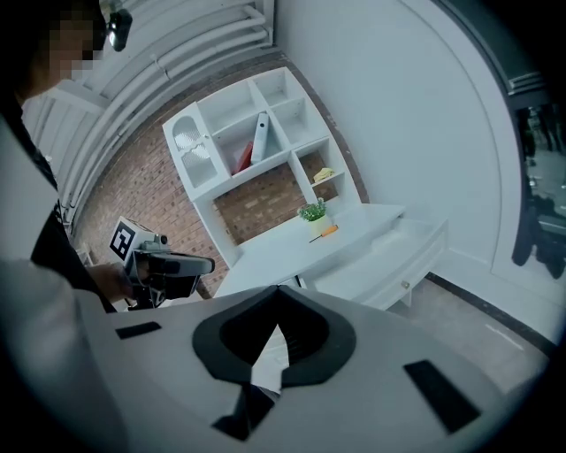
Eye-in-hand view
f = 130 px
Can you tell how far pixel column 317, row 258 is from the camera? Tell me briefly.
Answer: Close to 19.8in.
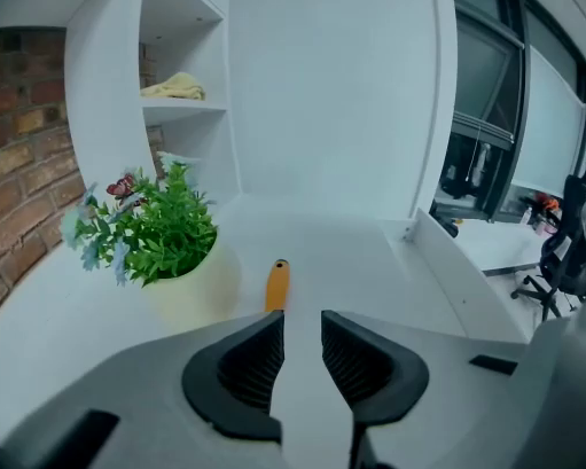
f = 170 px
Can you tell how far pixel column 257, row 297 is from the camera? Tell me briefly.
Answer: Close to 8.5in.
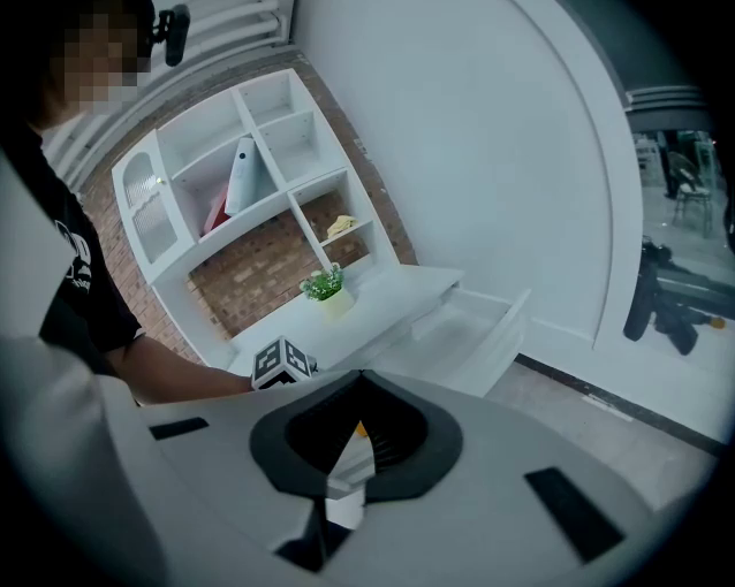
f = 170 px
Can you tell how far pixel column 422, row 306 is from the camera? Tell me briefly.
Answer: Close to 17.9in.
